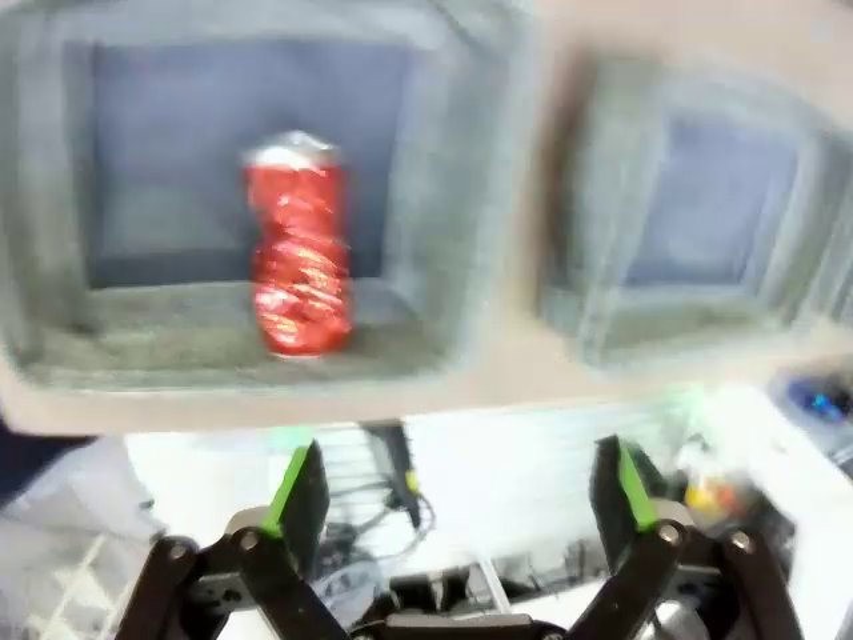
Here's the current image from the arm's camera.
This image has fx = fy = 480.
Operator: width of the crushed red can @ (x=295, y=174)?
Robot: Roughly 0.049 m.
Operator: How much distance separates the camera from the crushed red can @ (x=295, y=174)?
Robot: I'd estimate 0.231 m.
